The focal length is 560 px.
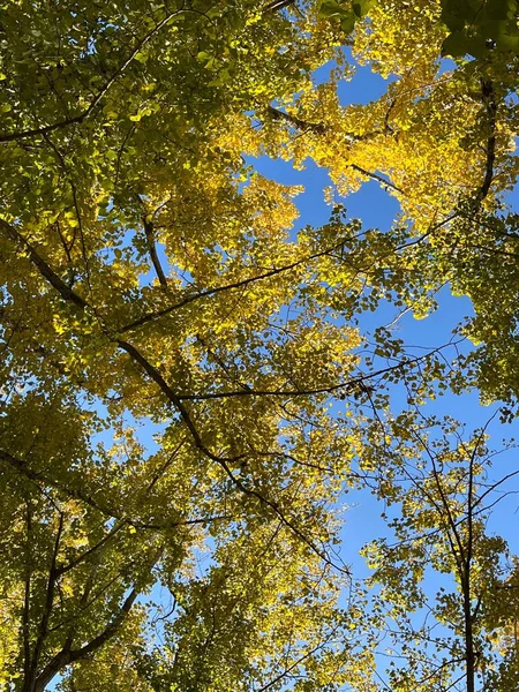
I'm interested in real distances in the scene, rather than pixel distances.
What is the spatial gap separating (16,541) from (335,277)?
18.5ft

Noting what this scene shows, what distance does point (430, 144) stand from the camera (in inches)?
343

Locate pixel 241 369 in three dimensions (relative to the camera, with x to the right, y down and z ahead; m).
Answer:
(-0.26, 0.35, 8.27)

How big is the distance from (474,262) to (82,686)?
9.38 m

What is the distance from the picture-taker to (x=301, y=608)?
32.9 ft

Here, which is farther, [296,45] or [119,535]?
[296,45]

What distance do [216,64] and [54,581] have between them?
6.69 m

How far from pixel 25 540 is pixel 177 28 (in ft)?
22.3

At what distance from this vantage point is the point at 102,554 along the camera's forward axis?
322 inches

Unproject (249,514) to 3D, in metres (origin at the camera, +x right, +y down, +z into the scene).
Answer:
(-0.13, 2.29, 7.62)

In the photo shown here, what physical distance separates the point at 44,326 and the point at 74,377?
0.80m

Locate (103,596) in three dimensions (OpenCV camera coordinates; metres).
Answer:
(-2.39, 3.83, 8.58)

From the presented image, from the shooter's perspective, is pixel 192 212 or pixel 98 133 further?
pixel 192 212

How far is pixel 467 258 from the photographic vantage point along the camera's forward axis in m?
6.38

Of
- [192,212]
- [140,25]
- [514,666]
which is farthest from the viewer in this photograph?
[192,212]

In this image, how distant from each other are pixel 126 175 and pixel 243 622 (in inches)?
288

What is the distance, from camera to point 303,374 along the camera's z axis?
25.0ft

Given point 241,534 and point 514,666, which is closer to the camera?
point 514,666

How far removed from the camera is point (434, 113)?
7965 millimetres

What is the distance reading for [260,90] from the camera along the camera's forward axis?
23.0 feet

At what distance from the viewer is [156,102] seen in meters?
4.30

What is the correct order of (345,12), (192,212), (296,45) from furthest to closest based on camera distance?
(296,45) > (192,212) > (345,12)

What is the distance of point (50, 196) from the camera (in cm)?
450
